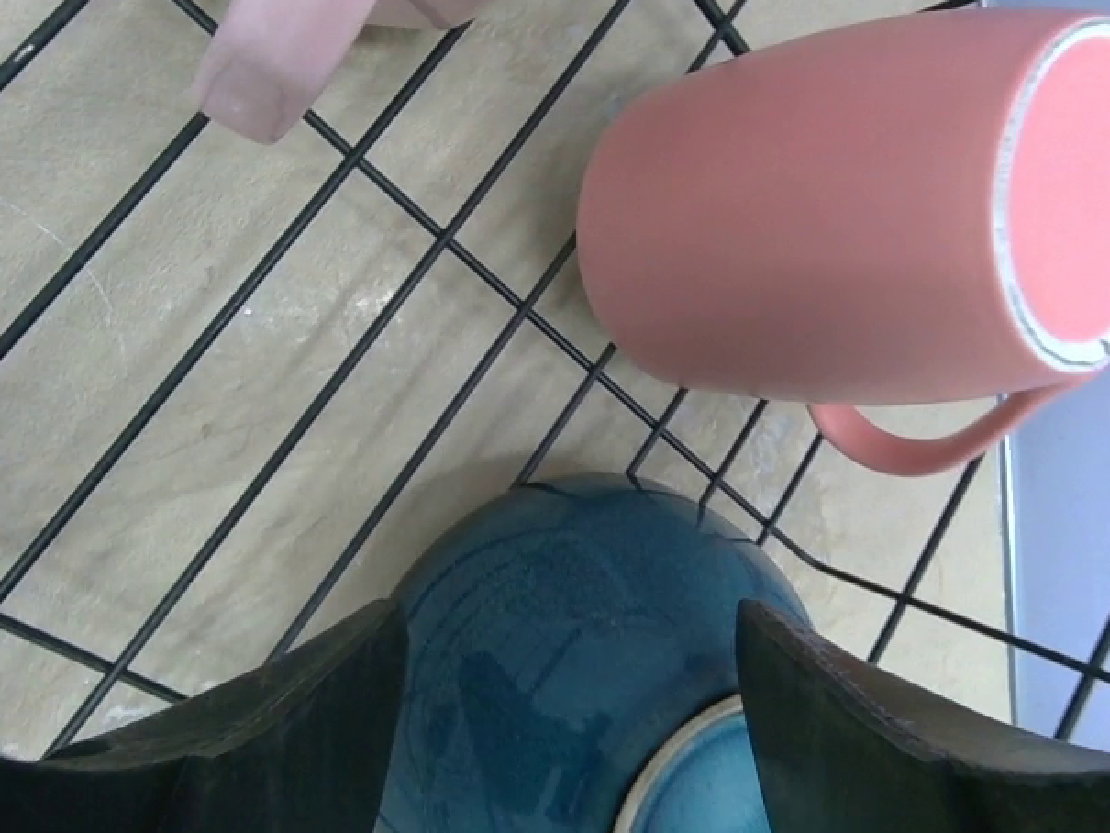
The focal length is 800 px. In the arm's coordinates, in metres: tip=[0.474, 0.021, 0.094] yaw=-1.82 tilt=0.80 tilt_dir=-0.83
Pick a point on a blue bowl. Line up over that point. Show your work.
Blue bowl: pixel (571, 597)
Going straight down, the gripper lands at: (504, 573)
Gap right in the picture ≈ 0.010 m
Gap up in the picture ≈ -0.003 m
Picture right, in the arm's axes = (cos(yaw), sin(yaw)) = (cos(-1.82), sin(-1.82)) = (-0.247, -0.969)
Picture up, in the arm's axes = (-sin(yaw), cos(yaw)) = (0.969, -0.247)
Move = gap right × picture right + gap up × picture up = 0.010 × (-0.247, -0.969) + (-0.003) × (0.969, -0.247) = (-0.005, -0.009) m
Target = tip + move = (0.474, 0.021) + (-0.005, -0.009) = (0.469, 0.012) m
Length of the move = √((-0.005)² + (-0.009)²) = 0.010 m
Already lined up (within 0.02 m)? 0.010 < 0.02, so yes
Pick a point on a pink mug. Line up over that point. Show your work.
Pink mug: pixel (879, 204)
Going straight down, the gripper lands at: (504, 573)
Gap right in the picture ≈ 0.039 m
Gap up in the picture ≈ 0.072 m
Picture right, in the arm's axes = (cos(yaw), sin(yaw)) = (cos(-1.82), sin(-1.82)) = (-0.247, -0.969)
Picture up, in the arm's axes = (-sin(yaw), cos(yaw)) = (0.969, -0.247)
Move = gap right × picture right + gap up × picture up = 0.039 × (-0.247, -0.969) + 0.072 × (0.969, -0.247) = (0.060, -0.056) m
Target = tip + move = (0.474, 0.021) + (0.060, -0.056) = (0.534, -0.035) m
Length of the move = √(0.060² + (-0.056)²) = 0.082 m
Already lined up (within 0.02 m)? 0.082 ≥ 0.02, so no
